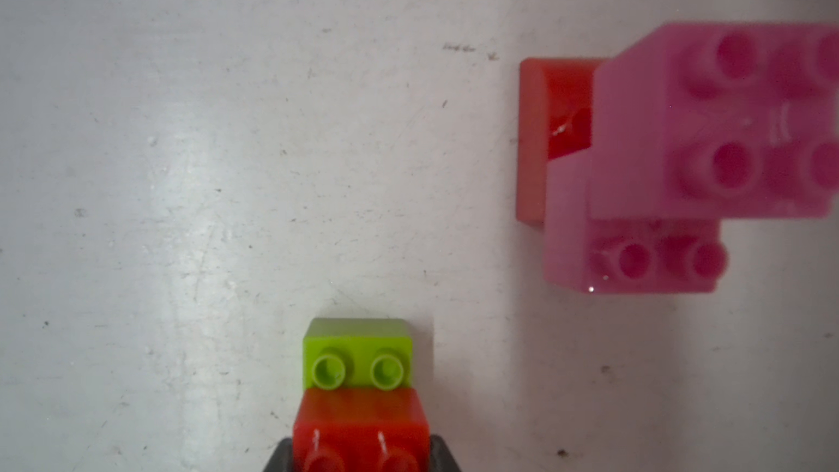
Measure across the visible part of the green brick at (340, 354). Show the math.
Real span ~ 3.1 cm
Endpoints: (302, 354), (412, 355)
Span in the image = sqrt((412 - 302)**2 + (355 - 354)**2) = 110 px
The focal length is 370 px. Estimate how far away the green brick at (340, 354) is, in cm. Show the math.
Depth = focal length * real span / span in the image = 370 * 3.1 / 110 = 10.4 cm
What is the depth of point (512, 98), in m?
0.118
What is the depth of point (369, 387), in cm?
10.2
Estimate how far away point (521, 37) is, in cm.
11.7
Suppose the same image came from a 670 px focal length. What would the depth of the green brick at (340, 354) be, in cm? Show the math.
Depth = focal length * real span / span in the image = 670 * 3.1 / 110 = 18.9 cm
